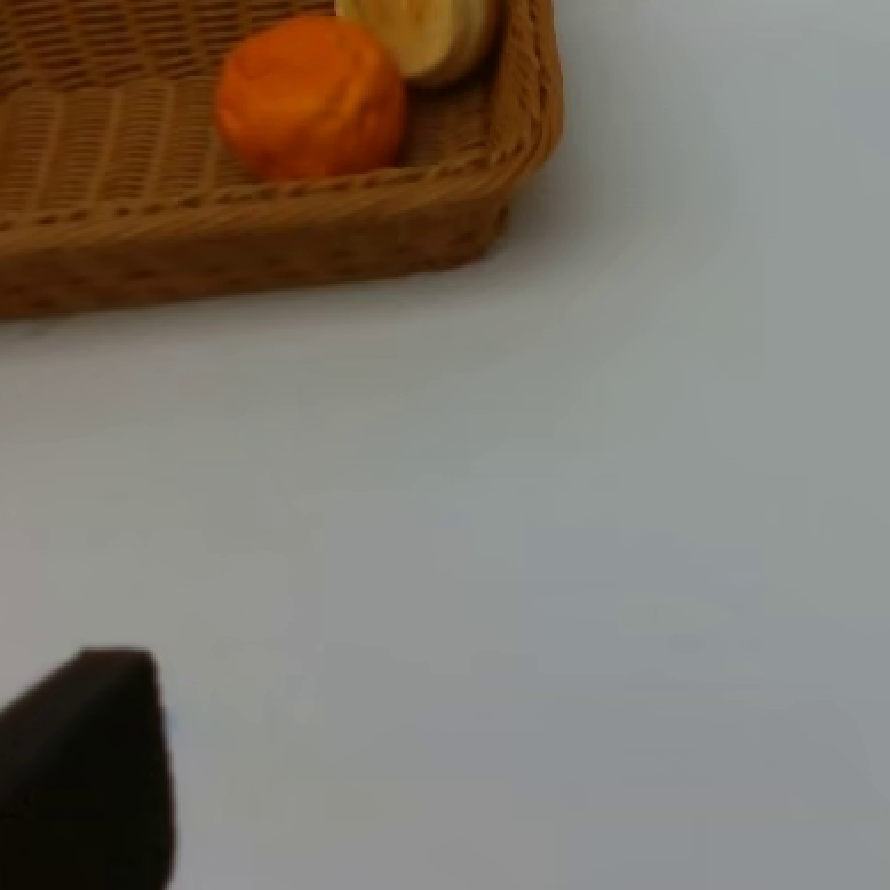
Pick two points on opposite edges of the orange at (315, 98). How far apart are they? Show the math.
Actual size: about 7.3 cm
Endpoints: (216, 98), (406, 98)
Size in pixels = 406 - 216 = 190 px
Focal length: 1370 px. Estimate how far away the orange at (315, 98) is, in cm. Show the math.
Depth = focal length * actual size / size in pixels = 1370 * 7.3 / 190 = 52.6 cm
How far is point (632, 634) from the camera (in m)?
0.424
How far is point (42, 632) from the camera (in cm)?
44.3
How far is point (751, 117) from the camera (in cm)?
60.5
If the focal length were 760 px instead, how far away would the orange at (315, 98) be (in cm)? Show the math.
Depth = focal length * actual size / size in pixels = 760 * 7.3 / 190 = 29.2 cm
